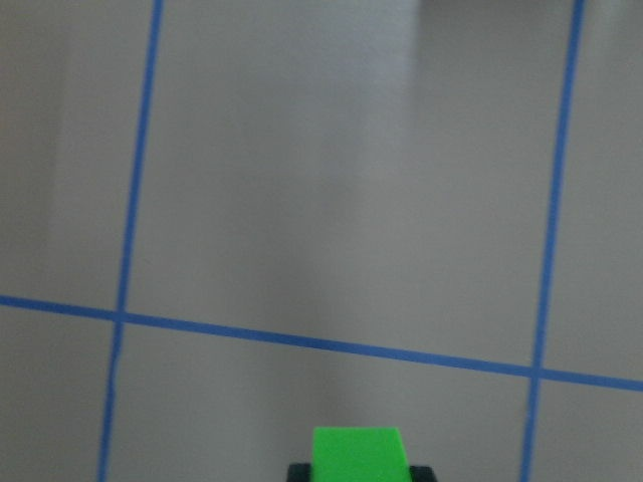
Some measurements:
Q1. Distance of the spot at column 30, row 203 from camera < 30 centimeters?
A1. no

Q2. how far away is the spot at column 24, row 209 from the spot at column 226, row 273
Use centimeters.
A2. 21.1 centimeters

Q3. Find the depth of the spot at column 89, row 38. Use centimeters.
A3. 45.8 centimeters

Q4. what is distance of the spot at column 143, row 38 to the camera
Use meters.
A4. 0.455 meters

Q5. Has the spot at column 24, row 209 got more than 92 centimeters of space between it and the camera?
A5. no

